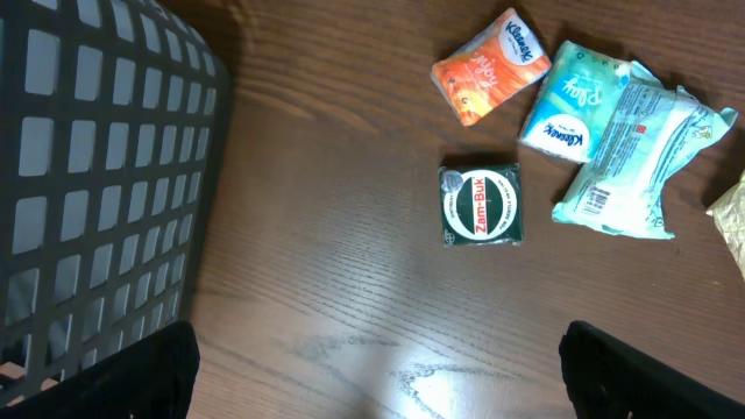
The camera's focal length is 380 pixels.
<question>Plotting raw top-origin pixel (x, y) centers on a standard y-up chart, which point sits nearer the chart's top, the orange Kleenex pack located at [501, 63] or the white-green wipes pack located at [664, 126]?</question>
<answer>The white-green wipes pack.</answer>
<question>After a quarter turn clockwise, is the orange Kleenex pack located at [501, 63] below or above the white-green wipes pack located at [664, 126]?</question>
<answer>Above.</answer>
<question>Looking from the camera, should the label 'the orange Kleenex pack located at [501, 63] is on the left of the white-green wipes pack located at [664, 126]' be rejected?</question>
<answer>No.</answer>
